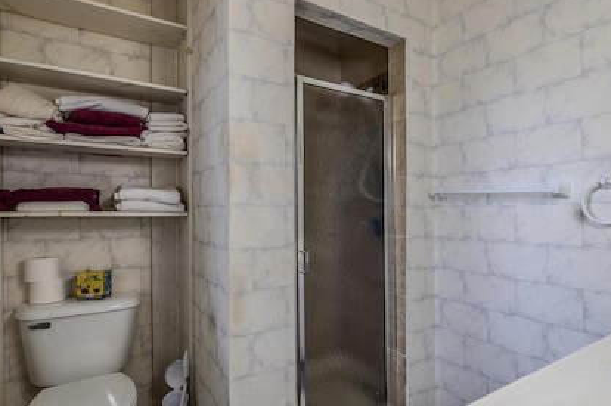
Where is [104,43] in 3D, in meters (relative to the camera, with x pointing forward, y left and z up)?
(2.13, 1.07, 0.86)

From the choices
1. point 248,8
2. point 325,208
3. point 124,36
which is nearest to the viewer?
point 248,8

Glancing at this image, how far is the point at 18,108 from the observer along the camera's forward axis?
177 centimetres

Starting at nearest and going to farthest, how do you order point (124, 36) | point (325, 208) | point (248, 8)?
point (248, 8) → point (325, 208) → point (124, 36)

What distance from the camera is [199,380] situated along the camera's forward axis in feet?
6.12

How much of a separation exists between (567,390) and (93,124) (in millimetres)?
2078

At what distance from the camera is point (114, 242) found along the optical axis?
83.8 inches

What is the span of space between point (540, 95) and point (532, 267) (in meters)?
0.75

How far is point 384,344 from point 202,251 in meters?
1.10

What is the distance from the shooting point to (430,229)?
6.54 ft

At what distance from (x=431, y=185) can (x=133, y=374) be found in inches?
78.5

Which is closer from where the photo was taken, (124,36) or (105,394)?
(105,394)

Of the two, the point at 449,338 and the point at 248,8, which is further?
the point at 449,338

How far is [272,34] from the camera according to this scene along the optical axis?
5.14ft

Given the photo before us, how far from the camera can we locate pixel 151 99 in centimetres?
220

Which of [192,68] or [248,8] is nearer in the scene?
[248,8]

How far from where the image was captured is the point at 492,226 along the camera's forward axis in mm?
1685

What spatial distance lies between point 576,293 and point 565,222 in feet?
0.95

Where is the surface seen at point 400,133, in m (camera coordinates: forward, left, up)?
(1.96, -0.53, 0.37)

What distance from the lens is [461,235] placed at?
72.5 inches

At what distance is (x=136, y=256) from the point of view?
7.14 feet

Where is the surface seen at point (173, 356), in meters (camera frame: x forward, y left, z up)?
(2.23, 0.76, -0.91)

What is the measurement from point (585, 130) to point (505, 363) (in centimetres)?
109
